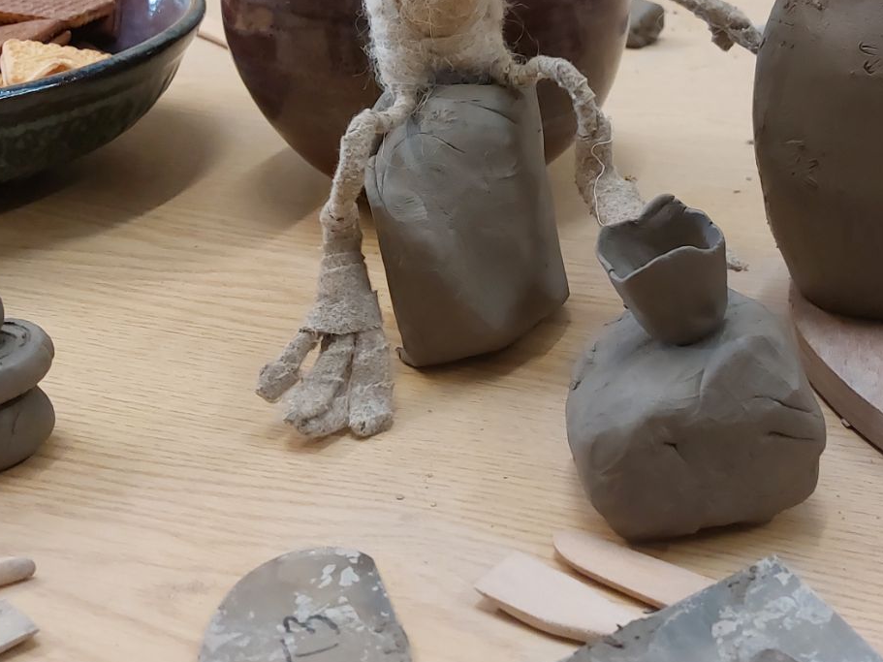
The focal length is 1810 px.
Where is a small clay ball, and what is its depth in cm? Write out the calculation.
Pixel: (693, 425)
Opposite edges: (569, 444), (817, 407)
Span in pixels = sqrt((817 - 569)^2 + (444 - 407)^2) = 251 px
Physical span: about 7.1 cm
Distance from the camera = focal length * physical span / span in pixels = 1810 * 7.1 / 251 = 51.2 cm
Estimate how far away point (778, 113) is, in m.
0.598
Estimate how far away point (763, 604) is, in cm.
49.3
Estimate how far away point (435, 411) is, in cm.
59.9
